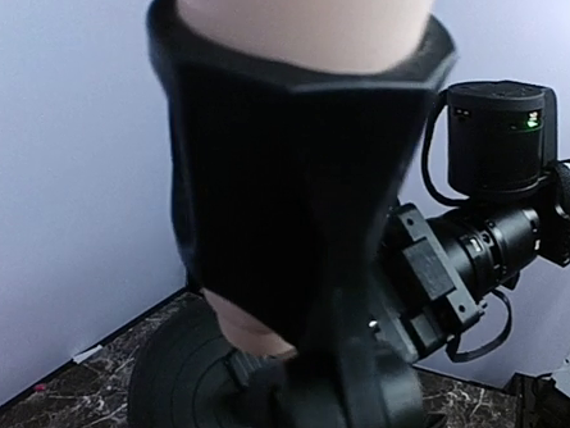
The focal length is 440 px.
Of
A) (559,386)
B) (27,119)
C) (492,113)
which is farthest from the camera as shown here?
(27,119)

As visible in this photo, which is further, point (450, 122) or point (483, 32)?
point (483, 32)

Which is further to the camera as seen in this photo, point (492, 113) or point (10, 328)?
point (10, 328)

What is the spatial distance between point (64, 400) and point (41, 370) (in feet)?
0.285

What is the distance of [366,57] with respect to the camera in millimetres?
42

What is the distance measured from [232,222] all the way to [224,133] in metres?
0.014

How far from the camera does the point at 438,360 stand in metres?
0.794

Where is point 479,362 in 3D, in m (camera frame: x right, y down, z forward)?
(0.379, 0.290, 0.770)

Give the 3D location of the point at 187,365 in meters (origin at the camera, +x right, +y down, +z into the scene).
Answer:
(-0.043, 0.065, 0.180)

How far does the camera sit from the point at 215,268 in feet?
0.222

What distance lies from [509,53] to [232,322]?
709 mm

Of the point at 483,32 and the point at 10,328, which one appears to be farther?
the point at 483,32

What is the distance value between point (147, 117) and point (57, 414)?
0.518 m

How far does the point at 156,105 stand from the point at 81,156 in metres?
0.190

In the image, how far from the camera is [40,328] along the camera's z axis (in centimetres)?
61.5

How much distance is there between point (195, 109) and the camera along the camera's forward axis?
0.157 feet

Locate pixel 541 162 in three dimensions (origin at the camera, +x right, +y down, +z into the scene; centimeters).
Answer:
(15.2, -3.2, 23.0)

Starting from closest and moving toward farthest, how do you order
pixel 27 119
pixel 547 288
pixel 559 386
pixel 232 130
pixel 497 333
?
pixel 232 130
pixel 559 386
pixel 27 119
pixel 547 288
pixel 497 333

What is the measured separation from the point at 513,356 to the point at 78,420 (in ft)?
2.531

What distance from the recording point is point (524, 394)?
2.235 ft

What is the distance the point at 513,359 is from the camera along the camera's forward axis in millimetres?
745

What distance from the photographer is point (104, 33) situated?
0.607 metres

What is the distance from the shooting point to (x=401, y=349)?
18.2 centimetres
